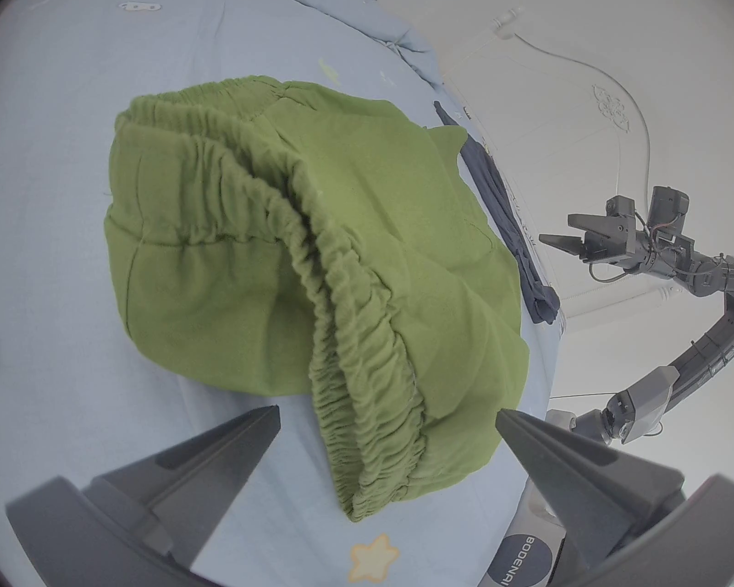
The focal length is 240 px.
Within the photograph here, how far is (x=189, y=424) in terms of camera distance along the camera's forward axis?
73 mm

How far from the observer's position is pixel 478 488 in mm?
164

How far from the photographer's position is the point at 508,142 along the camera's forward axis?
0.777m

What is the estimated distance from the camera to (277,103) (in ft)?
0.400

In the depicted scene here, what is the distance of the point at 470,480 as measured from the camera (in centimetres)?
16.1

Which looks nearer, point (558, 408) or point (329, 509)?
point (329, 509)

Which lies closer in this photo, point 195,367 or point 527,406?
point 195,367

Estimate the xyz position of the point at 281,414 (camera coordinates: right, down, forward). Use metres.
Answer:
(-0.039, 0.054, 0.098)

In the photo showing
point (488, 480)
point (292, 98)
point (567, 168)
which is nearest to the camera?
point (292, 98)

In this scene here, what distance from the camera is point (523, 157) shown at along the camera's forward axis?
747mm

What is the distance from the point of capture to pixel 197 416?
0.250 ft

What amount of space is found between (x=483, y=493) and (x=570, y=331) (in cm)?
85.5

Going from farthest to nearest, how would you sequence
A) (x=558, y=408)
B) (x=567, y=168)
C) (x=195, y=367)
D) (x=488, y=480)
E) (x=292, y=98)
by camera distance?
(x=567, y=168) > (x=558, y=408) > (x=488, y=480) > (x=292, y=98) > (x=195, y=367)

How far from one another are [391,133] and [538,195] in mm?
912

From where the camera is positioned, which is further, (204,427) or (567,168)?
(567,168)

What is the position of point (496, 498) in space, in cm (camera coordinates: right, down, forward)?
(13.0, 21.6, 17.6)

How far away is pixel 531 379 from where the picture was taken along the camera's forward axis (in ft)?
1.089

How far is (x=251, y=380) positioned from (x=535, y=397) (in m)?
0.437

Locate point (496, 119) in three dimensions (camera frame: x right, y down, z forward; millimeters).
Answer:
(542, -752, 787)

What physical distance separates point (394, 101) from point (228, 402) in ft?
1.447

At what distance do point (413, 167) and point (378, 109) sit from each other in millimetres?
57

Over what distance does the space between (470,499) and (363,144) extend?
0.292 metres

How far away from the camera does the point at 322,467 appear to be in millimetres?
100
